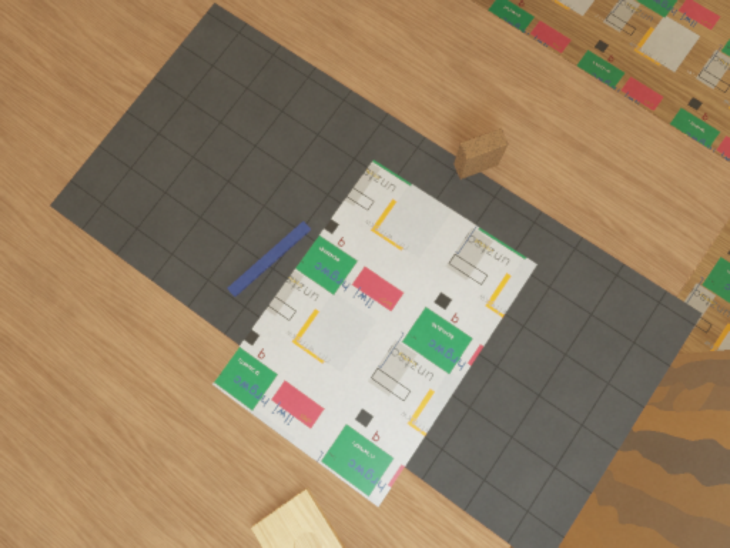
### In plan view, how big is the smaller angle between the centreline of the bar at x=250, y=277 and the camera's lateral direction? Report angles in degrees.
42

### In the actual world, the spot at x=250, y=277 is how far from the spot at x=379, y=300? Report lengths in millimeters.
141

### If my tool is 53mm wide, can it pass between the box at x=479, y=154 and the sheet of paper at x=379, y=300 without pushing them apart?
No.

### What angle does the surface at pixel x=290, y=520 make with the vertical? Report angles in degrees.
90

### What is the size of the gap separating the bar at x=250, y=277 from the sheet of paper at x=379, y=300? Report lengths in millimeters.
11

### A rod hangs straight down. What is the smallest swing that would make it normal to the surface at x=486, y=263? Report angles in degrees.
0

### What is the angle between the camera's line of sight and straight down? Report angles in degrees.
11

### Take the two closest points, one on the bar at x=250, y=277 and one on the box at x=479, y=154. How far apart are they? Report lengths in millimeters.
172

